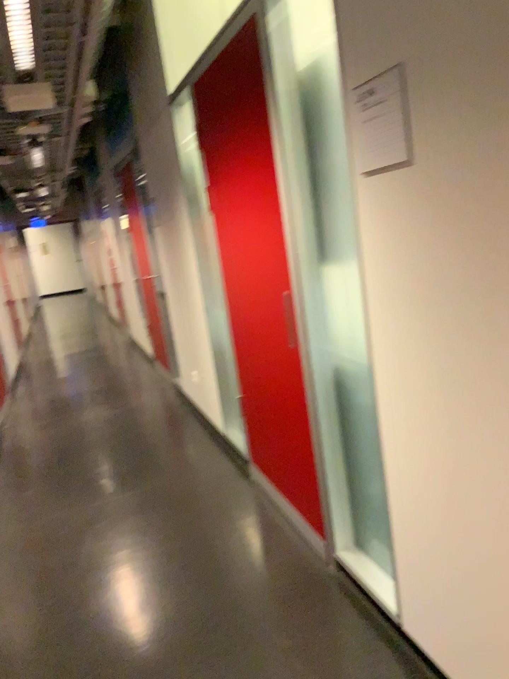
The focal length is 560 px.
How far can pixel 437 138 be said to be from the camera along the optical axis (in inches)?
46.7

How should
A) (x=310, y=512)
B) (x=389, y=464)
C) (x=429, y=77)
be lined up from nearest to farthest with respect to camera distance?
(x=429, y=77) → (x=389, y=464) → (x=310, y=512)

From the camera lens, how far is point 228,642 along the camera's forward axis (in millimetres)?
1952

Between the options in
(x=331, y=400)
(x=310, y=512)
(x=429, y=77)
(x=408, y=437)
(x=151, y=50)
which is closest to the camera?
(x=429, y=77)

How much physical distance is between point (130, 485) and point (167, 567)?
93 centimetres

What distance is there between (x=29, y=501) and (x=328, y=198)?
2501 mm

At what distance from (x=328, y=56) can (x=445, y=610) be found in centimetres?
167

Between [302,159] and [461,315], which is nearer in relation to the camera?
[461,315]

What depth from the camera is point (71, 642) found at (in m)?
2.06

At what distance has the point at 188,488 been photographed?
3164 mm

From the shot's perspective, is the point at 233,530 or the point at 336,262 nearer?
the point at 336,262

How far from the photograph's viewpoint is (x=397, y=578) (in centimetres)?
179

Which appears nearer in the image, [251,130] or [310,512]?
[251,130]

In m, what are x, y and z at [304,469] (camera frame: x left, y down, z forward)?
(-0.23, 0.60, 2.47)

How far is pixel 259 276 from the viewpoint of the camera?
2527 mm

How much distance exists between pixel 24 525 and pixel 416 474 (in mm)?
2292

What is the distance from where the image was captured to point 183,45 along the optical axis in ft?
11.1

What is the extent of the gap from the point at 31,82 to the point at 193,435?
2408 millimetres

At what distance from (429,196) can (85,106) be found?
119 inches

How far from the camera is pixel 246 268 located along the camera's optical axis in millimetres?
2686

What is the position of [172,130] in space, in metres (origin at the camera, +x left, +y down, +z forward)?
(0.51, -1.27, 3.55)

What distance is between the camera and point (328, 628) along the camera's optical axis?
1947 millimetres

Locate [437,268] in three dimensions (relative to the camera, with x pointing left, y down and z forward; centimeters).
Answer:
(-42, -15, 127)
